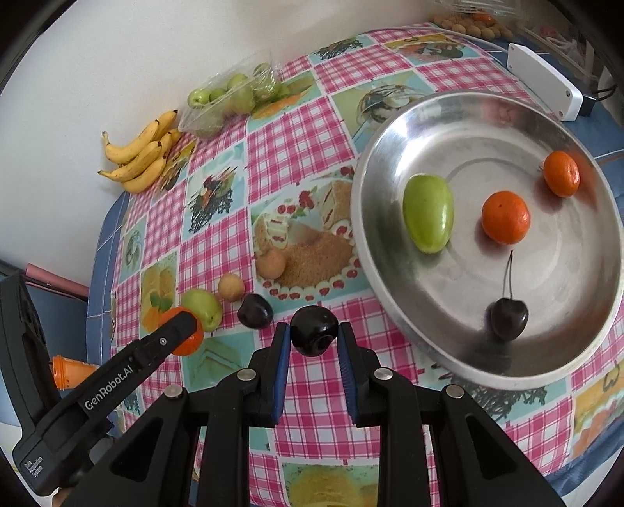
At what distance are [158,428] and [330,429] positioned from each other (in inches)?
5.43

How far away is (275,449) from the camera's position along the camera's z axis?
16.1cm

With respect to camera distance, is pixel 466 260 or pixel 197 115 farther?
pixel 197 115

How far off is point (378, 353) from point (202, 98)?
46.7cm

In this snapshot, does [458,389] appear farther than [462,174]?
No

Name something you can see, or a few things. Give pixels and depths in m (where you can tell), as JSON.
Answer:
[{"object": "stemmed cherry", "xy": [508, 317], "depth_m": 0.107}, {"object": "white box", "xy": [543, 80]}, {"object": "metal plate", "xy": [390, 280], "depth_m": 0.141}, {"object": "dark cherry", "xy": [314, 335], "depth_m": 0.115}, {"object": "green fruit", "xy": [203, 305], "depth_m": 0.198}]

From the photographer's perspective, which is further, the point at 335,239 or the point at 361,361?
the point at 335,239

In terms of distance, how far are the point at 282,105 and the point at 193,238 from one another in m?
0.219

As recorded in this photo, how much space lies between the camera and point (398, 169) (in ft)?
0.566

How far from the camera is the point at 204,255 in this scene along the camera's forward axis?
25.9 centimetres

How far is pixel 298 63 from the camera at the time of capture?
31.1cm

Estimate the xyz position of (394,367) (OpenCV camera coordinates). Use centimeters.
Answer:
(5.7, 6.8, 14.6)

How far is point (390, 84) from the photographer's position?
0.210 m

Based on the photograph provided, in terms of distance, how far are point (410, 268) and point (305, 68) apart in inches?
14.64

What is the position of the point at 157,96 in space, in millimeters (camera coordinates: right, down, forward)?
(-323, -362, 326)

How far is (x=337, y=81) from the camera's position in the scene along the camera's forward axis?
24.4 centimetres

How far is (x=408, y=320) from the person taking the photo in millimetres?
123

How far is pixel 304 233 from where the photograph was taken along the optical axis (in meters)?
0.207
